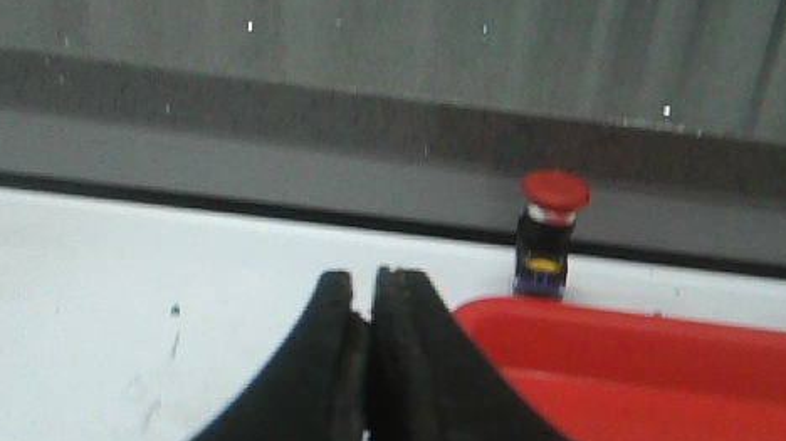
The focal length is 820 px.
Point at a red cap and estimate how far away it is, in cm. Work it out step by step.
Position in the image: (561, 191)
Endpoints: (524, 191), (588, 191)
Span in pixels = 588 − 524 = 64 px
Real span ≈ 3.6 cm
Depth = focal length × real span ÷ span in pixels = 820 × 3.6 ÷ 64 = 46.1 cm
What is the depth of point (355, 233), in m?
0.551
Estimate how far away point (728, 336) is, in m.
0.425
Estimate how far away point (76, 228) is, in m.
0.517
